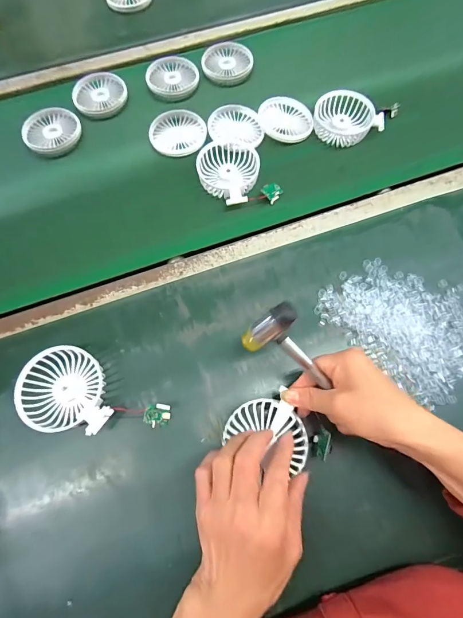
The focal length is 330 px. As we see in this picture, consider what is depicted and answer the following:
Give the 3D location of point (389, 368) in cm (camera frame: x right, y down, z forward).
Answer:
(18.4, 7.0, 38.0)

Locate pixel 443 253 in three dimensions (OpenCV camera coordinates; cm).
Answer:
(28.6, -7.4, 43.8)

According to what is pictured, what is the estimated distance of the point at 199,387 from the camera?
15.04 inches

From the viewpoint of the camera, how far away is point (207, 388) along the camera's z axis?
0.38 metres

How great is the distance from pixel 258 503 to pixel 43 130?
59.2 centimetres

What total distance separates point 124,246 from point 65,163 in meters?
0.18

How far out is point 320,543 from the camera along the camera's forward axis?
1.079 feet

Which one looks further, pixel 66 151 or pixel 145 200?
pixel 66 151

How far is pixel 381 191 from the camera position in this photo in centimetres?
48.8

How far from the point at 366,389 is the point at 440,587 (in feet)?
0.55

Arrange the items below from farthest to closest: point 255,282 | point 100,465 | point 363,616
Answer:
1. point 255,282
2. point 100,465
3. point 363,616

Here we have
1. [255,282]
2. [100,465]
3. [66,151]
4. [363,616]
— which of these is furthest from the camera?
[66,151]

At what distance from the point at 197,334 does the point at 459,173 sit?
45.0 cm

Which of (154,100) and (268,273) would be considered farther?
(154,100)

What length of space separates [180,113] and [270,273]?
30.9cm

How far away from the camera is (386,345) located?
1.256 ft

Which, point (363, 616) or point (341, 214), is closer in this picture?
point (363, 616)

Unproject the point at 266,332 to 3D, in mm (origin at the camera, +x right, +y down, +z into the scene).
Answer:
(35, 23, 320)

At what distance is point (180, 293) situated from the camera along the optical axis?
0.42m

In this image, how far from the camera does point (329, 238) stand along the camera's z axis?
442 millimetres

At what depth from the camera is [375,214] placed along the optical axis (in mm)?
458

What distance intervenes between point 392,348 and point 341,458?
0.14 m

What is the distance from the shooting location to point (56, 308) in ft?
1.38
